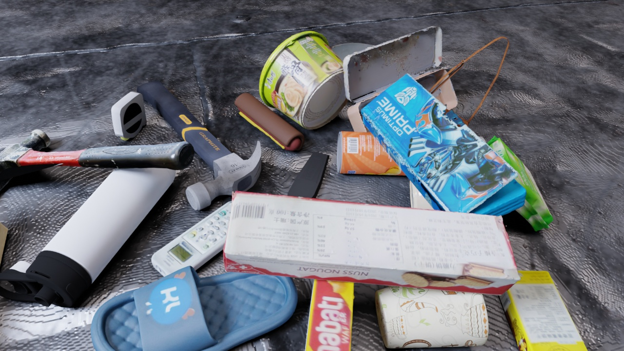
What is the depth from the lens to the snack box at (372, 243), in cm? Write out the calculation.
Edges: (228, 232), (514, 258)
Real size parallel to the image plane ~ 28.1 cm
Size in pixels = sqrt((514 - 228)**2 + (258 - 232)**2) = 287 px
Focal length ~ 450 px
Distance = focal length * real size / size in pixels = 450 * 28.1 / 287 = 44.1 cm
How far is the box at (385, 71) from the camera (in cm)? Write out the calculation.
Edges: (347, 110), (452, 83)
Real size parallel to the image plane ~ 17.8 cm
Size in pixels = sqrt((452 - 347)**2 + (110 - 83)**2) = 108 px
Distance = focal length * real size / size in pixels = 450 * 17.8 / 108 = 74.2 cm
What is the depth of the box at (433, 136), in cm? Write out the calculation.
Edges: (380, 93), (502, 215)
Real size parallel to the image plane ~ 21.7 cm
Size in pixels = sqrt((502 - 380)**2 + (215 - 93)**2) = 173 px
Distance = focal length * real size / size in pixels = 450 * 21.7 / 173 = 56.4 cm
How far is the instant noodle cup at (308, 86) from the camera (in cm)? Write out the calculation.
Edges: (305, 31), (305, 129)
Real size parallel to the image plane ~ 16.0 cm
Size in pixels = 129 - 31 = 98 px
Distance = focal length * real size / size in pixels = 450 * 16.0 / 98 = 73.5 cm
